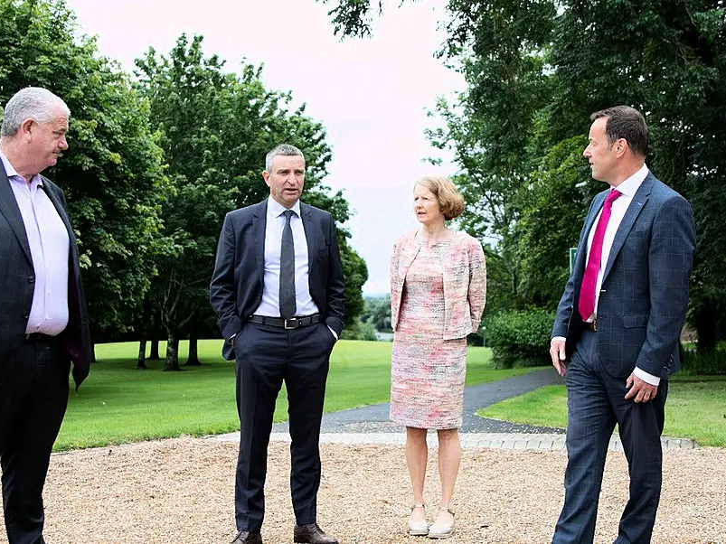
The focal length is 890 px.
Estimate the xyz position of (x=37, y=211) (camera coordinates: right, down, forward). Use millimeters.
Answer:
(-1548, -290, 4181)

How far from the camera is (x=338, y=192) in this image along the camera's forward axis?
3537cm

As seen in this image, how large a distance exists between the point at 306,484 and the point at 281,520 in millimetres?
880

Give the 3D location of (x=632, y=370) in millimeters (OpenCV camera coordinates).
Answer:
(1292, 476, 4363)

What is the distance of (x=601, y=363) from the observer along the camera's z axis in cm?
444

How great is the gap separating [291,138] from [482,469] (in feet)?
89.3

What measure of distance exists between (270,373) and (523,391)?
1505 centimetres

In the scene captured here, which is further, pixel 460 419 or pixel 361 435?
pixel 361 435

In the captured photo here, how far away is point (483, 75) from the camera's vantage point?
1928 cm

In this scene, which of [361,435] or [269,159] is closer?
[269,159]

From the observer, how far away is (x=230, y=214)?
5769 millimetres

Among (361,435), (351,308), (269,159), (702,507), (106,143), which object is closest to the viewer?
(269,159)

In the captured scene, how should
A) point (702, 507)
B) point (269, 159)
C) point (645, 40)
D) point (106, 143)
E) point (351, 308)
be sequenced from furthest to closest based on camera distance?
point (351, 308), point (106, 143), point (645, 40), point (702, 507), point (269, 159)

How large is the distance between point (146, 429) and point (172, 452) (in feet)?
7.91

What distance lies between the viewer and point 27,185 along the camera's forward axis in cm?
417

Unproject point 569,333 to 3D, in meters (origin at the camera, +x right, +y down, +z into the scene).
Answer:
(1.06, 0.32, 4.66)

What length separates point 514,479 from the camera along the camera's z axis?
7.88 metres

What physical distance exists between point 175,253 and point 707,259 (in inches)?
566

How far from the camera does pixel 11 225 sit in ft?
13.0

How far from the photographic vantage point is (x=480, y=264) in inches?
235

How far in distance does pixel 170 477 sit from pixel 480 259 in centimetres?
378

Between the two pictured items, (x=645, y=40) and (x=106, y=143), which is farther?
(x=106, y=143)

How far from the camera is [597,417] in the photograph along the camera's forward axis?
4494 mm
